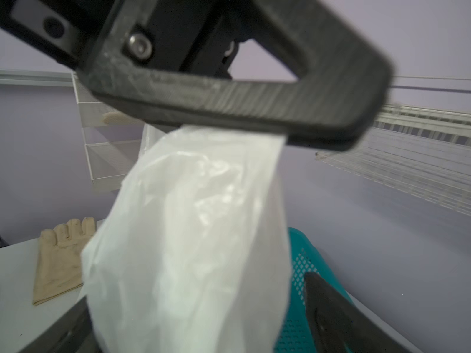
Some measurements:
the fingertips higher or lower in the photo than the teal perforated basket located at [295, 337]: Higher.
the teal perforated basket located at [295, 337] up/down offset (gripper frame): Down: 0.35 m.
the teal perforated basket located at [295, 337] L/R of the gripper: Right.
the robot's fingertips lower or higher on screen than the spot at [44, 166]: Lower.
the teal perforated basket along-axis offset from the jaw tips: 0.14 m.
